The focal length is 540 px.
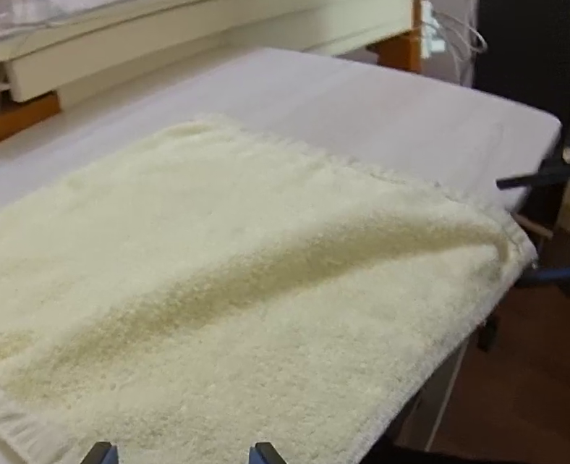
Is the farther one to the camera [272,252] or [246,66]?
[246,66]

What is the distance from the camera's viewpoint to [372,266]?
10.43 inches

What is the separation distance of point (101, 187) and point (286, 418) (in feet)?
0.702

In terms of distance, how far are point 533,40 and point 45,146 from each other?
42.34 inches

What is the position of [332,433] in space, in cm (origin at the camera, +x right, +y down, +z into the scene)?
(1.8, 7.0, 18.3)

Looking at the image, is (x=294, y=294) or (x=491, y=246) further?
(x=491, y=246)

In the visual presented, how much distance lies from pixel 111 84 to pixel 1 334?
36.1 cm

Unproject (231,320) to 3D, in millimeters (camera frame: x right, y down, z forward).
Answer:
(-23, 38, 232)

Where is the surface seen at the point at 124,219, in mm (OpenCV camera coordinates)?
(-91, -8, 301)

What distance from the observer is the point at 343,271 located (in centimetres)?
26.2

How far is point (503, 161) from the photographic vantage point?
37.0cm

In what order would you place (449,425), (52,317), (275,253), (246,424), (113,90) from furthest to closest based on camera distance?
(449,425) → (113,90) → (275,253) → (52,317) → (246,424)

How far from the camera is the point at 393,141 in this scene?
1.288 ft

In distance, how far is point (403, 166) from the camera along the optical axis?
357 millimetres

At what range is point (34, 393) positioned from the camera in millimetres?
195

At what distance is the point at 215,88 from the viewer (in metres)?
0.499

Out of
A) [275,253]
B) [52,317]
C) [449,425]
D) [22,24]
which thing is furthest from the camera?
[449,425]

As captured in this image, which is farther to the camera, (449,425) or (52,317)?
(449,425)

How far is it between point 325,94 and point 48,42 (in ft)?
0.809

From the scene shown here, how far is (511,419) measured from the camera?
0.929 m

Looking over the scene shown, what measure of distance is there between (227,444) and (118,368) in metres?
0.059

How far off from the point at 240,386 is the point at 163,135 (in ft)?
0.833

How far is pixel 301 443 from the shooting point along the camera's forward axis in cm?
17.9
